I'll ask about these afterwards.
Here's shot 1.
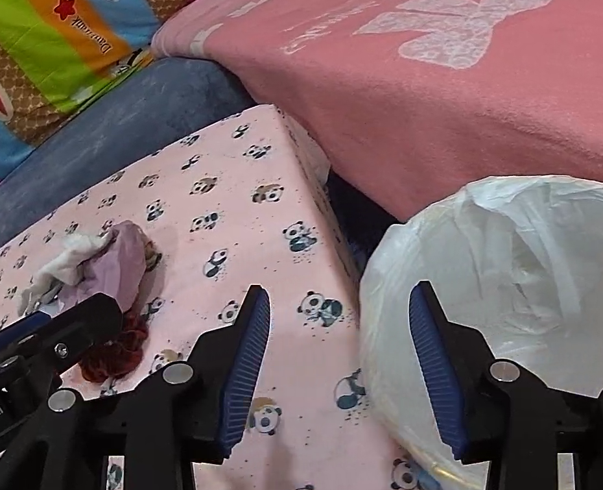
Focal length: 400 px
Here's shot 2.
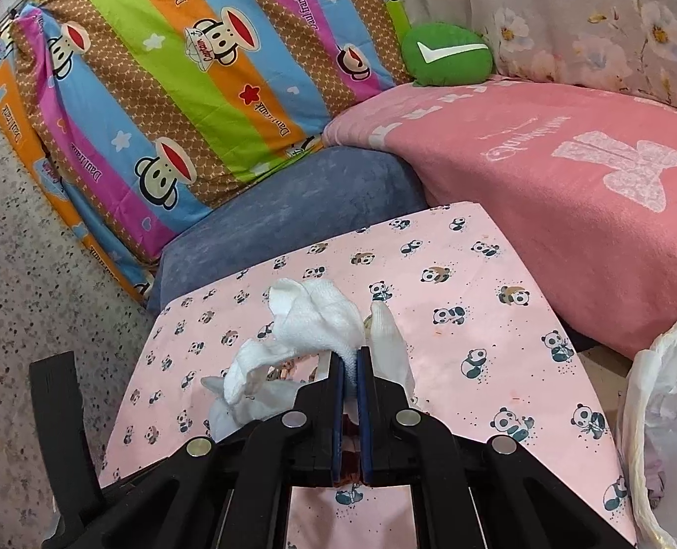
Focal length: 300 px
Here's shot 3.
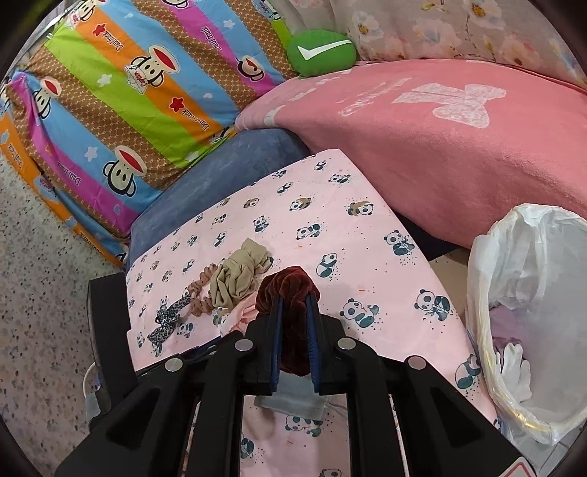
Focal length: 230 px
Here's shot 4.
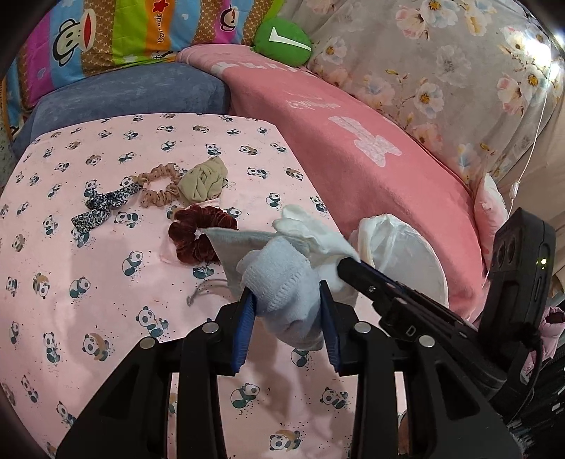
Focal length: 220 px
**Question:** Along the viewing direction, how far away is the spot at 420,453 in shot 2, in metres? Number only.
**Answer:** 0.060

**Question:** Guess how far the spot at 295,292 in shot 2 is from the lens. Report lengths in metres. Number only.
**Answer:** 0.149

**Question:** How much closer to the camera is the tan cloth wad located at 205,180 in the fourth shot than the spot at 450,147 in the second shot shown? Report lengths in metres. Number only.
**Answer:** 0.264

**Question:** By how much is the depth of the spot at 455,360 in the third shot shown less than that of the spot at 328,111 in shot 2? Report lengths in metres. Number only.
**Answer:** 0.822

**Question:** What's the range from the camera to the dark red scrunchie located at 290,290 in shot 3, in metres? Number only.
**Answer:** 0.120

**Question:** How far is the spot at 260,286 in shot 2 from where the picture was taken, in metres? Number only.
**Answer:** 0.487

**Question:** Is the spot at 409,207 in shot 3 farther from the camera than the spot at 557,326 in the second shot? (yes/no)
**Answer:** yes

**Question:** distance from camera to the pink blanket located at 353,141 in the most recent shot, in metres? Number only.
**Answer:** 0.506

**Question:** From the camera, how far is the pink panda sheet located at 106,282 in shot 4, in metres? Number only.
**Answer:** 0.172

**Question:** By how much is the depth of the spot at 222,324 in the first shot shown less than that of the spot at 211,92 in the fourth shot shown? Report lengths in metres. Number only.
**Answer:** 0.288

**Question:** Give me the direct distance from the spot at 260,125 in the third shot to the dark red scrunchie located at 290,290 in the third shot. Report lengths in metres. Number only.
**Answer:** 0.824

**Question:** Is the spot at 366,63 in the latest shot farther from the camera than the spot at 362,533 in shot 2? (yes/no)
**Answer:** yes

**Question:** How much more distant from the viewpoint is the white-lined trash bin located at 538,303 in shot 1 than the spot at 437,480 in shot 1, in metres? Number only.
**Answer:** 0.182

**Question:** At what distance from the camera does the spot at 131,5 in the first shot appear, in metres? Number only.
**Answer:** 0.903

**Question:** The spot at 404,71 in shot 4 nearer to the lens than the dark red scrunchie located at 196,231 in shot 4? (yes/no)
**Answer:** no

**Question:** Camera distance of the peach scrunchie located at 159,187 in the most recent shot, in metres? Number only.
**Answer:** 0.268

